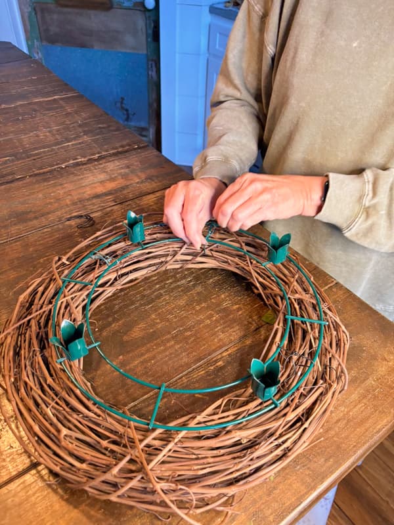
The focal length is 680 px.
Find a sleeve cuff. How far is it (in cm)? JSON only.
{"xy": [343, 201], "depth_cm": 87.9}
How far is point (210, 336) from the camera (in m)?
0.814
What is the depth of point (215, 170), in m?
0.959
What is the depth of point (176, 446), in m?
0.665
